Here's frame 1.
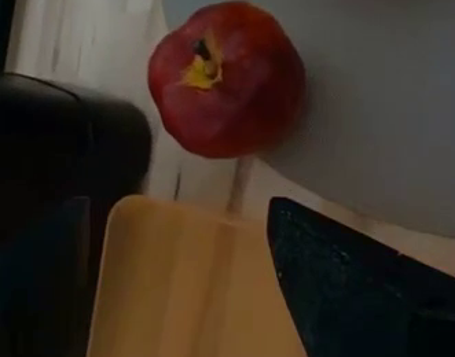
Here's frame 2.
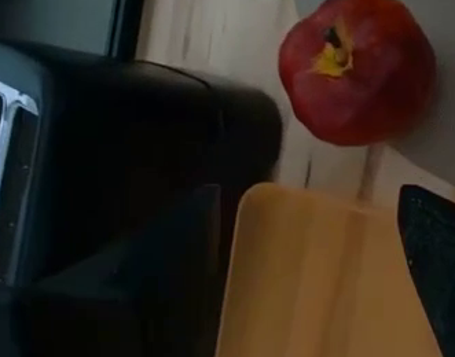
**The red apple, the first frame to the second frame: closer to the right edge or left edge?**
right edge

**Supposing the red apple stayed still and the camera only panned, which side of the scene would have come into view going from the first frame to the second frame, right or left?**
left

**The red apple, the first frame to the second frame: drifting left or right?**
right

